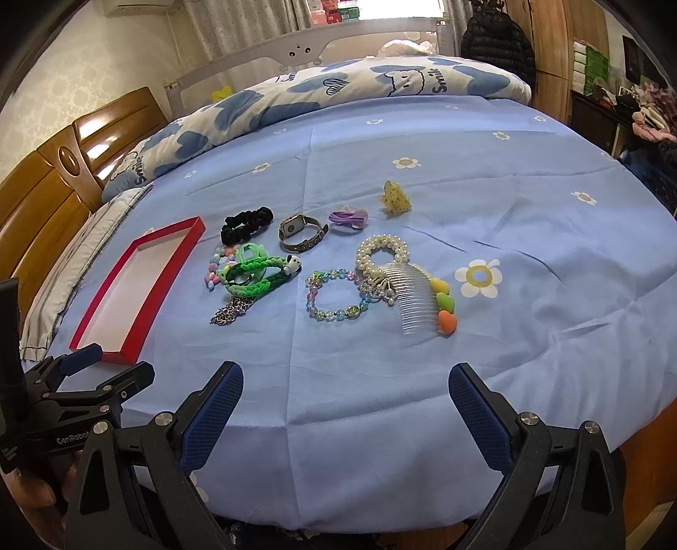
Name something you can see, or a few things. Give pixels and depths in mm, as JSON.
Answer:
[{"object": "blue-and-white quilt", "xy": [296, 89], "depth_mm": 746}]

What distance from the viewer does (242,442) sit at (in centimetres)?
16.6

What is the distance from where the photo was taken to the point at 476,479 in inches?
4.77

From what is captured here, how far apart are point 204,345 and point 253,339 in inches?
2.40

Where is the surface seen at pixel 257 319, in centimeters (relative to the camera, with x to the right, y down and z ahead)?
(-8.7, 2.9, 25.0)

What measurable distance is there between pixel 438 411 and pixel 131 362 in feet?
1.088

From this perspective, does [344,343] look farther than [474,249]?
No

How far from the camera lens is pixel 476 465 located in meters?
0.127

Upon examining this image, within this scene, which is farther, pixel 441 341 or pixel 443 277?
pixel 443 277

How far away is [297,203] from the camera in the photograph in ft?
1.291

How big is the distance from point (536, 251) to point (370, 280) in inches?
7.43

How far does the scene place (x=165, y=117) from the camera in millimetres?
1222

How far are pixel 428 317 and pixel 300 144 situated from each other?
58.2 cm

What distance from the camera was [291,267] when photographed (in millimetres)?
275

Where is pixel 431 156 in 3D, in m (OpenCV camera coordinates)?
(0.165, -0.254, 0.429)

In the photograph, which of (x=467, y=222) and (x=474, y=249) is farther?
(x=467, y=222)

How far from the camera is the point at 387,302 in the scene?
0.763 ft

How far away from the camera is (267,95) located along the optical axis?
0.765 meters
